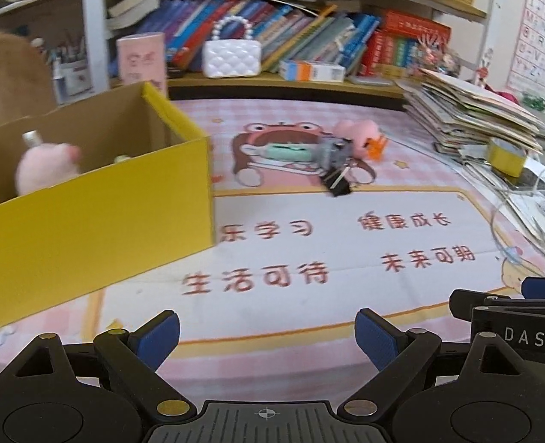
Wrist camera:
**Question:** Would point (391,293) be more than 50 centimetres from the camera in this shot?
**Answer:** No

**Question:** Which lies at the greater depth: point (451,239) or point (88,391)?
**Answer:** Point (451,239)

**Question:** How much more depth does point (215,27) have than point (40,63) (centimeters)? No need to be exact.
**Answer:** Approx. 23 centimetres

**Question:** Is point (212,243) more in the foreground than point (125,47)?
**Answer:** Yes

